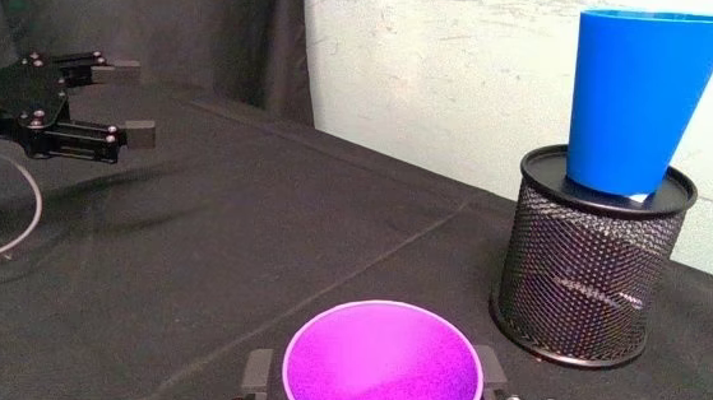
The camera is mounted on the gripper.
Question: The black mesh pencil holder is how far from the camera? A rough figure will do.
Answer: Close to 25 cm.

